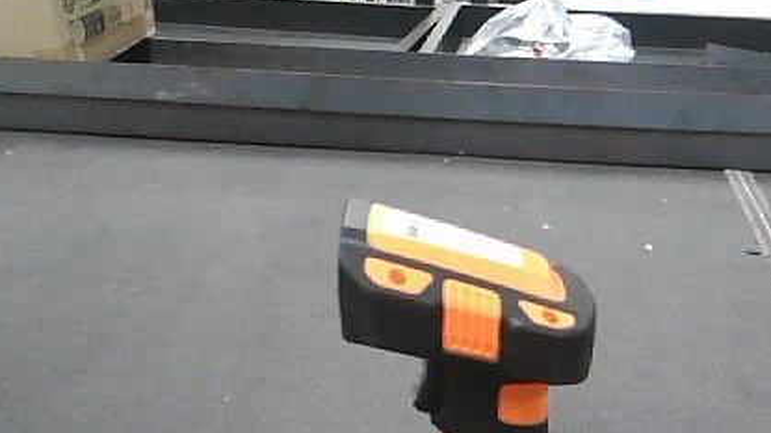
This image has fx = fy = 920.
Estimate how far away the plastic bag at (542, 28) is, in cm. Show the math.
Physical span ≈ 26.9 cm
Edges: (481, 26), (627, 32)
Span in pixels = √((627 - 481)² + (32 - 26)²) = 146 px
Distance from the camera = focal length · physical span / span in pixels = 920 · 26.9 / 146 = 169.5 cm
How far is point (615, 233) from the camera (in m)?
0.802
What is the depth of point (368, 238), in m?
0.323
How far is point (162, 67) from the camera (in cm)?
94.3
